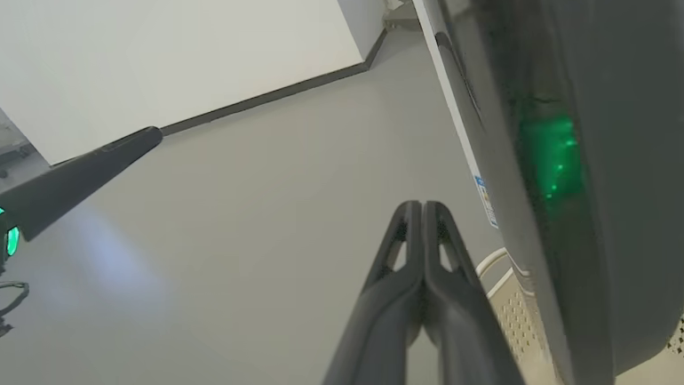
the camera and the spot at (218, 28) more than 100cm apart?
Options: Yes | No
Yes

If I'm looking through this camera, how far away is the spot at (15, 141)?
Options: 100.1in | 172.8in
100.1in

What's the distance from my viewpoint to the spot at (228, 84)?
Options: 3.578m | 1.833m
1.833m

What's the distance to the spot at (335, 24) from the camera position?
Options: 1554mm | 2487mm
1554mm

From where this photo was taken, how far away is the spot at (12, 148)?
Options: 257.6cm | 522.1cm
257.6cm

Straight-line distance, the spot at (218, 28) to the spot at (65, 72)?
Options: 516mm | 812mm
812mm

